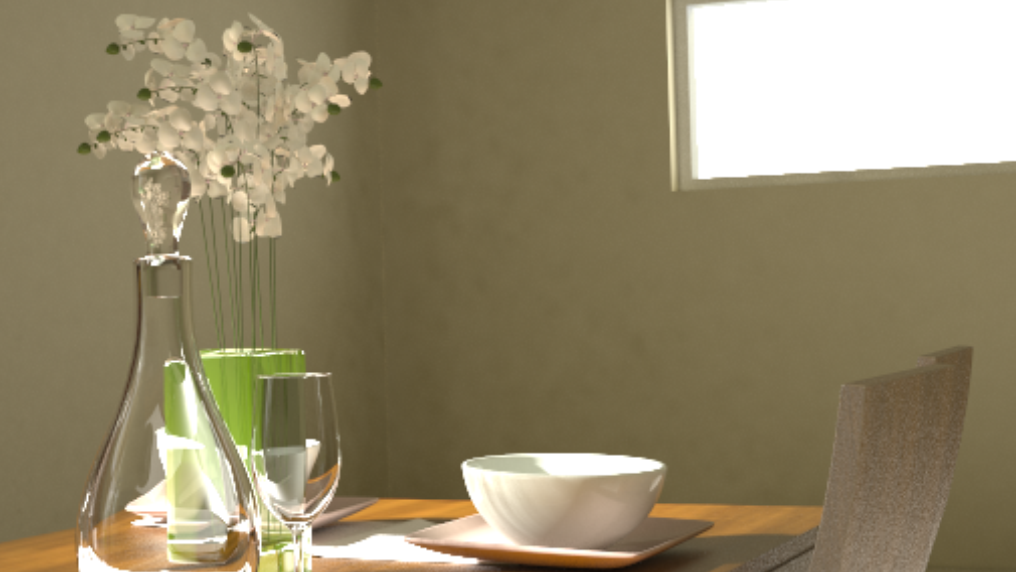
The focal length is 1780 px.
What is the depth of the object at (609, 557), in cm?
203.1
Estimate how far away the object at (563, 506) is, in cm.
203.0
